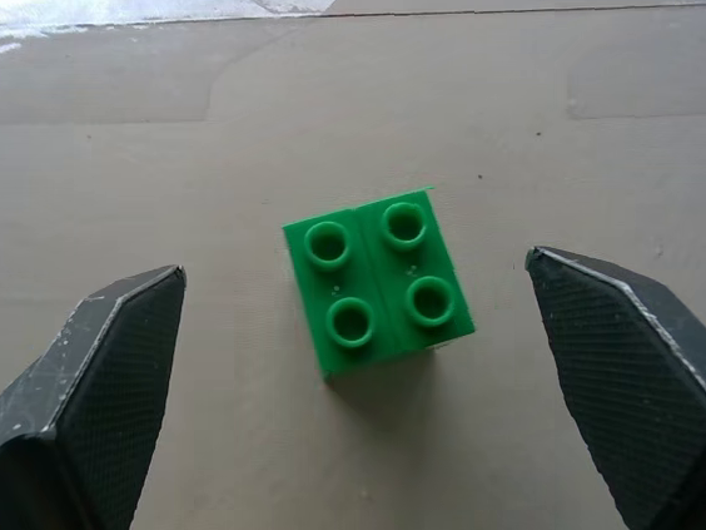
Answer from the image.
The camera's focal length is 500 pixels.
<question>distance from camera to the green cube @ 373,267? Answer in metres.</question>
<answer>Around 0.107 metres.</answer>
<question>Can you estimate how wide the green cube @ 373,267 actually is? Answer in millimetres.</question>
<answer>Around 33 millimetres.</answer>
